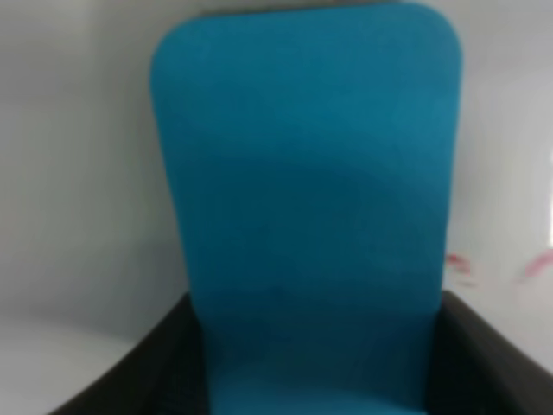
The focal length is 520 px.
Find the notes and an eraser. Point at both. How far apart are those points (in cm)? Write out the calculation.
Notes: at (457, 262), depth ≈ 11.5 cm
Eraser: at (307, 208), depth ≈ 9.4 cm
Gap across the image ≈ 3.6 cm
Depth gap = 11.5 − 9.4 = 2.1 cm
Straight-line distance = √(gap across the image² + depth gap²) = √(3.6² + 2.1²) = 4.2 cm
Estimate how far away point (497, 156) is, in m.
0.108
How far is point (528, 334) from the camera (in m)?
0.120
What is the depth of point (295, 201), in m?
0.094
